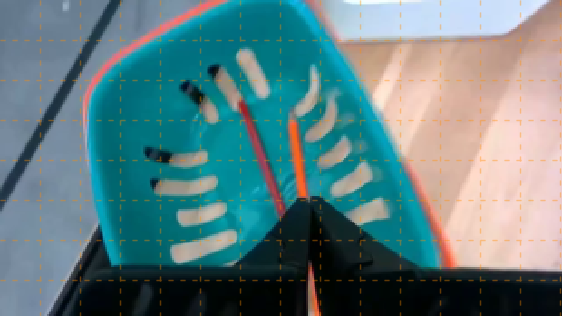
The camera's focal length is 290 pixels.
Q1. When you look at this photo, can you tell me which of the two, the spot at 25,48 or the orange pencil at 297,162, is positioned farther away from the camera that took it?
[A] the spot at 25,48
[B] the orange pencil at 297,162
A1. [A] the spot at 25,48

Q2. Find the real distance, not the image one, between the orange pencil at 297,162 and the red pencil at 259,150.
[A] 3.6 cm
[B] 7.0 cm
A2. [A] 3.6 cm

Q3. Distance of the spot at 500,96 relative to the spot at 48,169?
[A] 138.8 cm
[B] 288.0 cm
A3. [A] 138.8 cm

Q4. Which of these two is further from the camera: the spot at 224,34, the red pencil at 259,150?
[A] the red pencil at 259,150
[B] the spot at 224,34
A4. [A] the red pencil at 259,150

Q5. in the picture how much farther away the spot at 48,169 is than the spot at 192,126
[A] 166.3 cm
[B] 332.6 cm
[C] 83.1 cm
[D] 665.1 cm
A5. [C] 83.1 cm

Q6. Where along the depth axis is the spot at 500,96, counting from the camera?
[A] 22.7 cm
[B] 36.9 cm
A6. [A] 22.7 cm

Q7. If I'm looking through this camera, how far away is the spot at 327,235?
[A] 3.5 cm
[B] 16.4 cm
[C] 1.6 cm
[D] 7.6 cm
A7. [D] 7.6 cm

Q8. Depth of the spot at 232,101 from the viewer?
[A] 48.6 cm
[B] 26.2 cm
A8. [B] 26.2 cm

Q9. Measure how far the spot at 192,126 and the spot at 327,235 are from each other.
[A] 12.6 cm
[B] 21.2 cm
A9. [B] 21.2 cm

